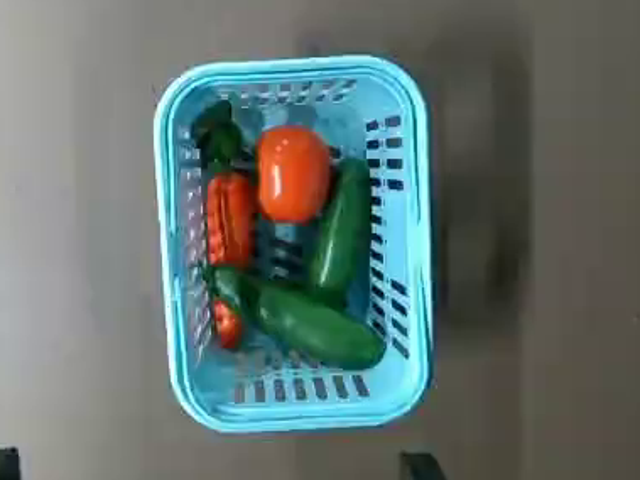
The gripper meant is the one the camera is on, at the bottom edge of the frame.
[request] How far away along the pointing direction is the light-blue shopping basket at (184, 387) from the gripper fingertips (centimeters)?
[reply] 31.9
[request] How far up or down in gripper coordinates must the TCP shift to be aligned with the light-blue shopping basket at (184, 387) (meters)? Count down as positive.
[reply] 0.100
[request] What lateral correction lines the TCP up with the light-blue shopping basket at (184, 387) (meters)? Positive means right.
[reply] -0.041
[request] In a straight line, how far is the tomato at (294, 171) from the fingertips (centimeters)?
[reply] 40.8
